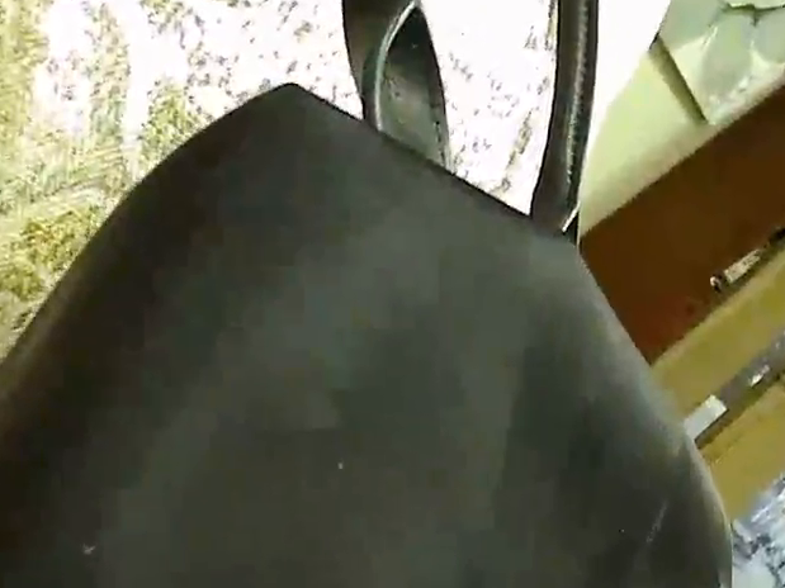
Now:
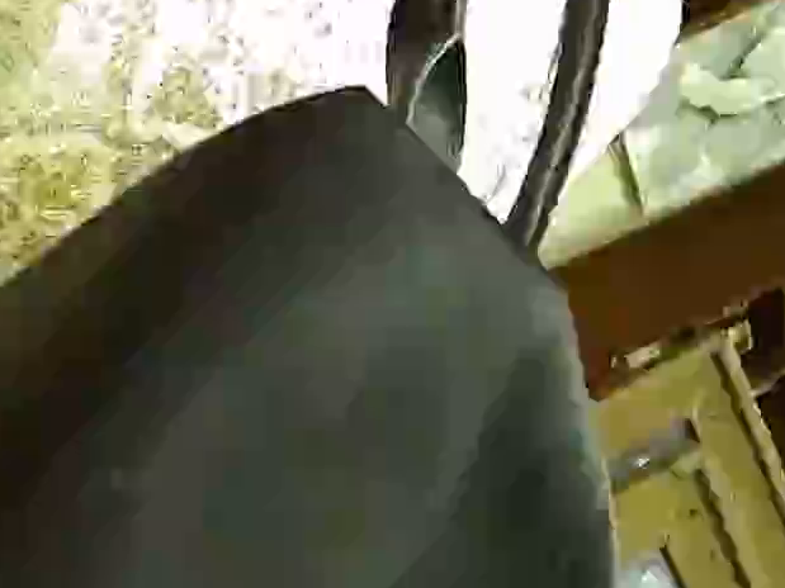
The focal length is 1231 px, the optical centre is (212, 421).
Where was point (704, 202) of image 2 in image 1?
[766, 101]
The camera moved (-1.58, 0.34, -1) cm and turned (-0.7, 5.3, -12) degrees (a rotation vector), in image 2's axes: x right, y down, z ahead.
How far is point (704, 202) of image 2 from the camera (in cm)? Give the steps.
In image 1: (766, 101)
Lens distortion: too large to triangulate
Depth by eye ≈ 343.3 cm
